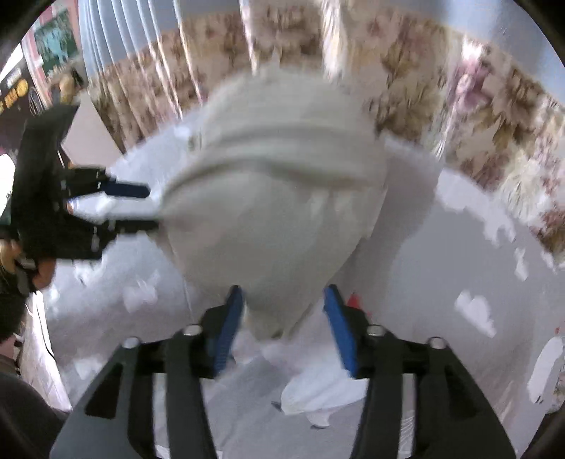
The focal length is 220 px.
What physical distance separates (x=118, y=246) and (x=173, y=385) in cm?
31.0

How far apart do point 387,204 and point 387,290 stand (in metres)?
0.115

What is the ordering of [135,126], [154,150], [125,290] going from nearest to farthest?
1. [125,290]
2. [154,150]
3. [135,126]

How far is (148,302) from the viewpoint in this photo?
213mm

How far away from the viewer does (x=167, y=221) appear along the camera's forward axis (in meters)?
0.179

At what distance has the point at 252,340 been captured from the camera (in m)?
0.186

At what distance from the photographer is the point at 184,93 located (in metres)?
0.638

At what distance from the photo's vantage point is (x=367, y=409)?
0.133ft

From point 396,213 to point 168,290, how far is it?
290 millimetres

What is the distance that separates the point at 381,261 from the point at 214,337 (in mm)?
196

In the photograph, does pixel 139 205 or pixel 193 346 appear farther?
pixel 139 205

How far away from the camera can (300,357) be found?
0.570 feet

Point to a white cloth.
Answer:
(277, 229)

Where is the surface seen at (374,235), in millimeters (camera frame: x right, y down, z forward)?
(104, 4, 234)

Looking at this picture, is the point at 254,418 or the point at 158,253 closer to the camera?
the point at 254,418

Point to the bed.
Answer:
(477, 117)

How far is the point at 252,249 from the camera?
0.554 ft

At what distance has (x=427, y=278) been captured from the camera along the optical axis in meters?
0.198

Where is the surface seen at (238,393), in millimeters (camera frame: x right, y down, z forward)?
(-41, 150, 158)
